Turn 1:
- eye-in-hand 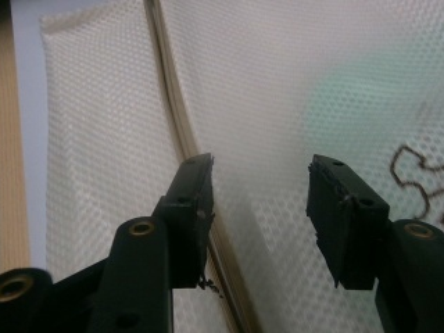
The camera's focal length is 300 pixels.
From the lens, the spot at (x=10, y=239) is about 0.169 meters away.
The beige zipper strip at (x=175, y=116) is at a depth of 0.172 meters.
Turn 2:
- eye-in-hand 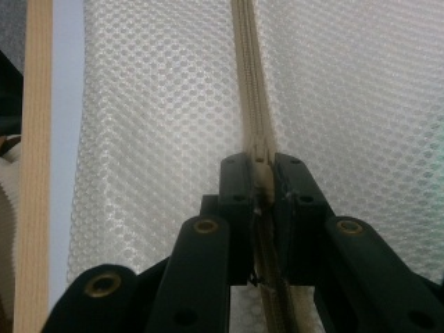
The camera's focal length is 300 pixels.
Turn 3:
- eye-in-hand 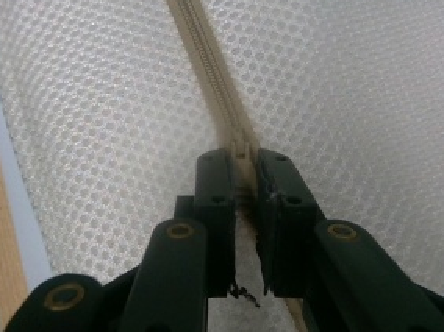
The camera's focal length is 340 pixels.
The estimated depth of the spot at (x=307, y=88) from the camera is 0.121 meters.
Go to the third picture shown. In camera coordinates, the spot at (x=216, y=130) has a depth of 0.109 meters.
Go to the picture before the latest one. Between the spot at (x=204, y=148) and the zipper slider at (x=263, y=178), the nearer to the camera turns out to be the zipper slider at (x=263, y=178).
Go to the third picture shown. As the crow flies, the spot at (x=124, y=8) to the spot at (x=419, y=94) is 0.117 meters.
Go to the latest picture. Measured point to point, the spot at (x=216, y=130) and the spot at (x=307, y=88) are 0.038 meters apart.
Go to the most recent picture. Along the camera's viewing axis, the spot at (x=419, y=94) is 0.132 meters out.
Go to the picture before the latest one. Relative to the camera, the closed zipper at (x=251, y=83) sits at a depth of 0.114 meters.
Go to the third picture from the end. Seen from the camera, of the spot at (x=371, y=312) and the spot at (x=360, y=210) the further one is the spot at (x=371, y=312).
